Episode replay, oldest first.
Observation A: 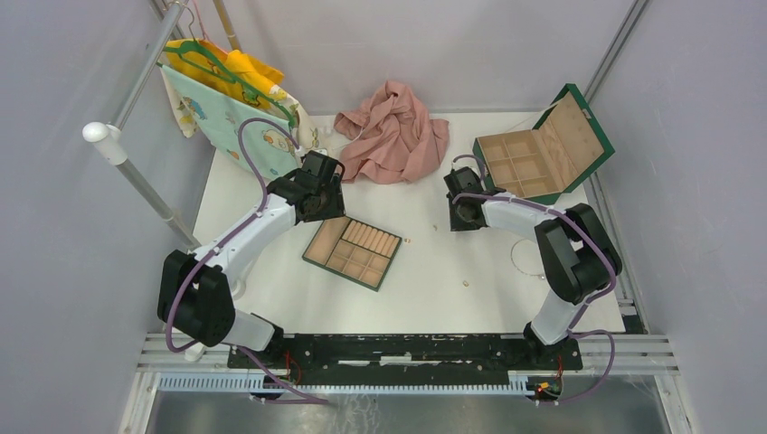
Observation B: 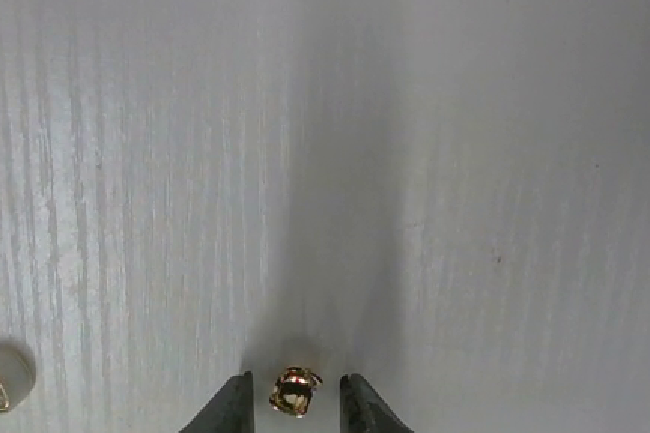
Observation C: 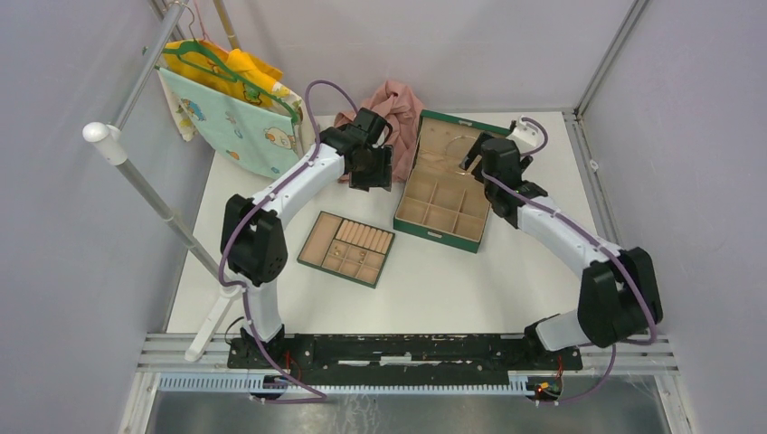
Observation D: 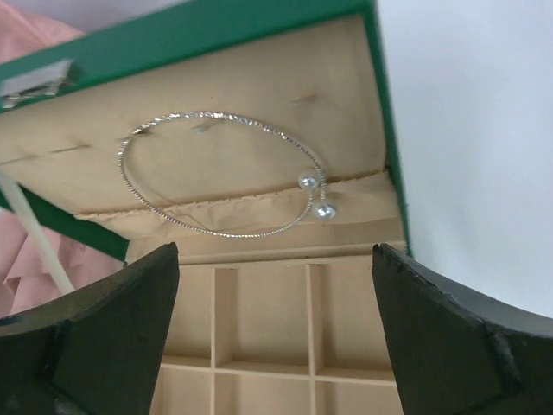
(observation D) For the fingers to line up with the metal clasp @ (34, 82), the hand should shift 8.3 cm left.
